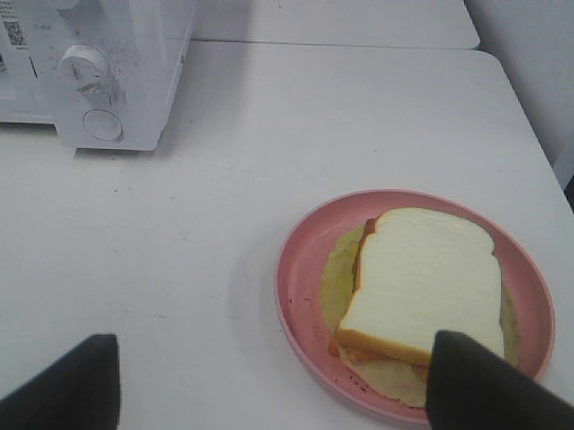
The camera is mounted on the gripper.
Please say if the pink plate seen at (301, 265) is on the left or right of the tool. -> right
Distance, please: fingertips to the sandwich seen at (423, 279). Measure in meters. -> 0.279 meters
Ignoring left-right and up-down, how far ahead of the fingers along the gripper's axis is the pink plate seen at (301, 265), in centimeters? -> 29.8 centimeters
